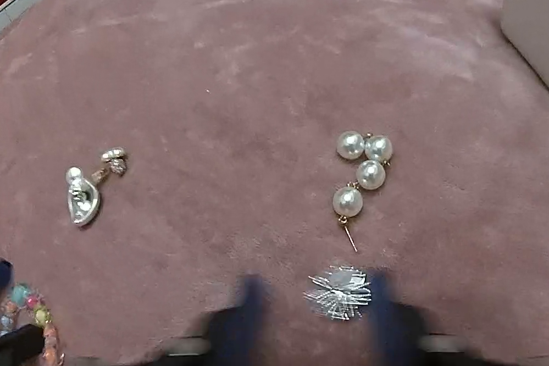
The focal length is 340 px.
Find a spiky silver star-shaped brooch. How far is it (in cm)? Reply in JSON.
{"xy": [340, 295], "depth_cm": 10.6}
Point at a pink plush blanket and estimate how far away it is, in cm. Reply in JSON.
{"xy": [315, 11], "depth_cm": 20.6}
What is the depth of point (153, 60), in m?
0.196
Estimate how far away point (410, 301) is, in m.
0.100
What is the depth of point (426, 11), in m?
0.199
